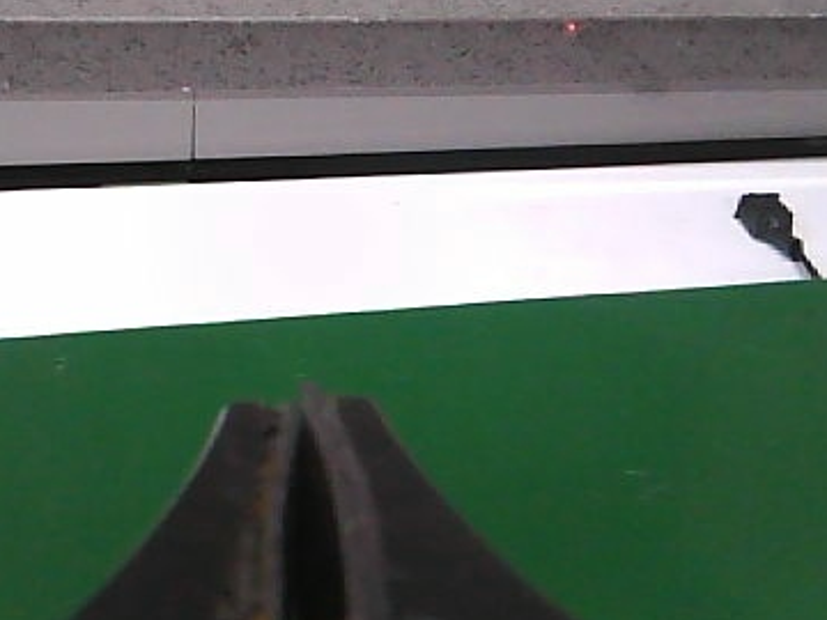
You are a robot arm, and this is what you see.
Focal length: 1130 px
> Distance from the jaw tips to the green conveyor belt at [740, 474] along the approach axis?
around 22 centimetres
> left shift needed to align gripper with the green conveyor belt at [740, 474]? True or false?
false
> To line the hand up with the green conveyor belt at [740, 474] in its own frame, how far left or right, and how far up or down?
right: 15 centimetres; down: 13 centimetres
